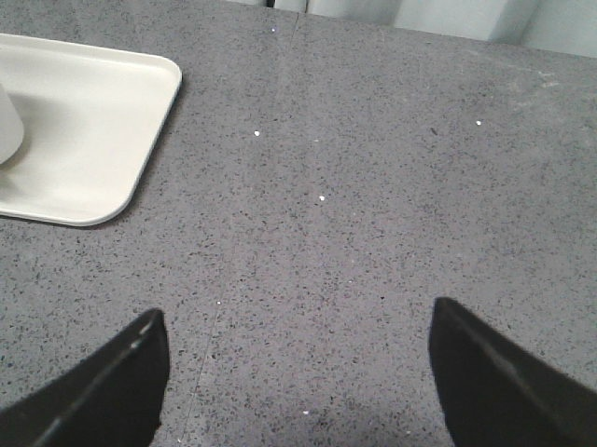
Query: How much lateral travel brings the tool tip in line with the plate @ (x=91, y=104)? Tell me briefly.
Result: 20.0 cm to the left or so.
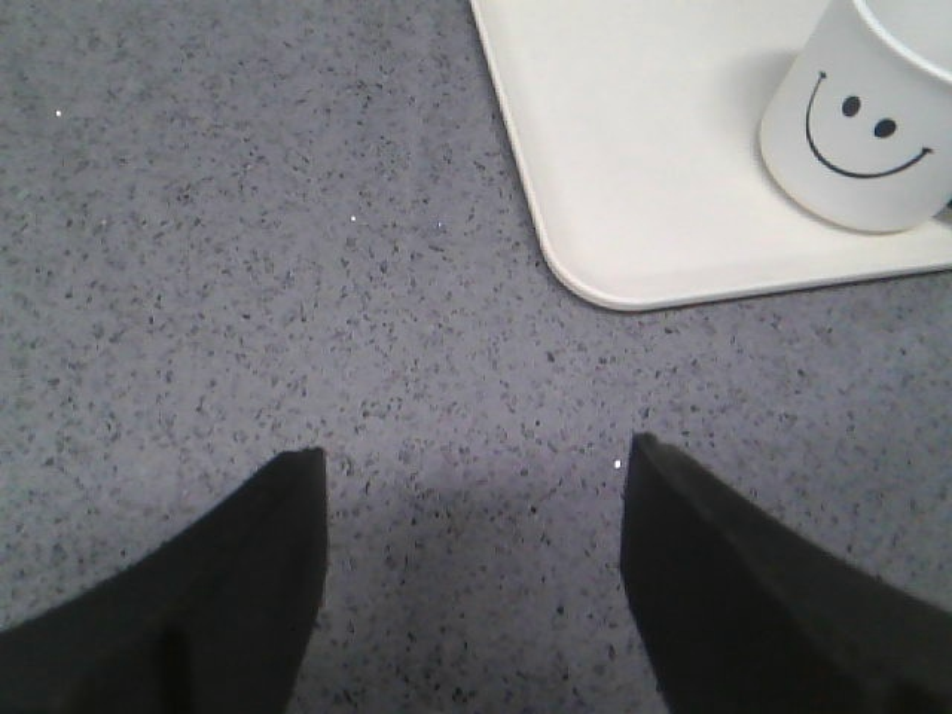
Query: How much lateral travel brings the tool tip in line with the white mug? Tell me briefly.
Result: 14.5 cm to the right or so.
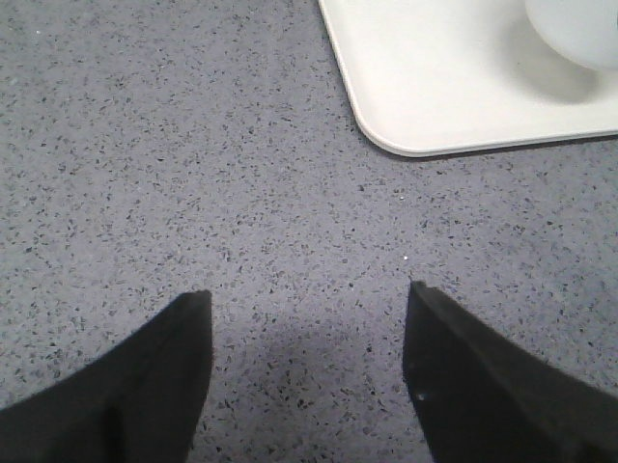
Query: How much lateral travel brings the tool tip in line with the white mug? Tell me briefly.
Result: 15.2 cm to the right or so.
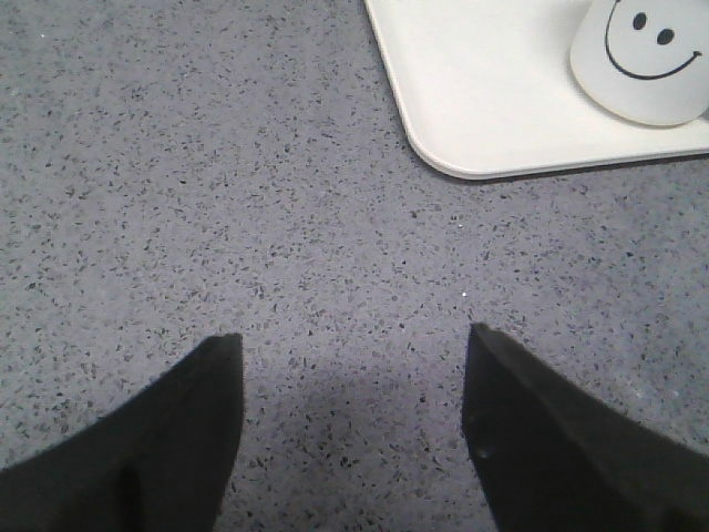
Query: How much lateral travel brings the tool tip in line with the white mug? Tell me briefly.
Result: 14.7 cm to the right or so.
